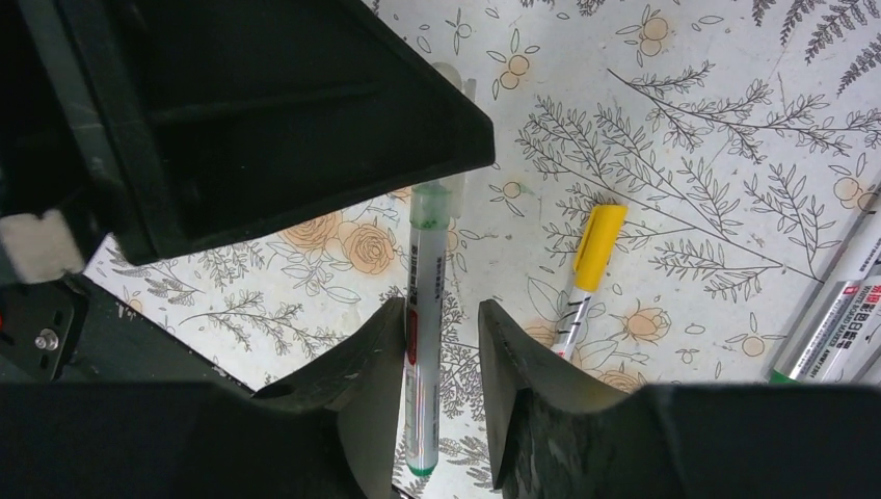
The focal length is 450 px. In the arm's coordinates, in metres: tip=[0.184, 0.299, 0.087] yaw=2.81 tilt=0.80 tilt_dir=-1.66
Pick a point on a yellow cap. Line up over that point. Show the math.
Yellow cap: pixel (607, 213)
Going straight down, the gripper lands at: (442, 309)
Offset right in the image ≈ 0.057 m
Offset up in the image ≈ 0.030 m
Image right, in the arm's axes = (cos(yaw), sin(yaw)) = (cos(2.81), sin(2.81)) = (-0.946, 0.326)
Image up, in the arm's axes = (-sin(yaw), cos(yaw)) = (-0.326, -0.946)
Move = offset right · image right + offset up · image up = 0.057 · (-0.946, 0.326) + 0.030 · (-0.326, -0.946) = (-0.064, -0.010) m
Goal = tip + move = (0.184, 0.299) + (-0.064, -0.010) = (0.120, 0.289) m
Distance to move = √((-0.064)² + (-0.010)²) = 0.065 m
Already lined up (within 0.02 m)? 0.065 ≥ 0.02, so no
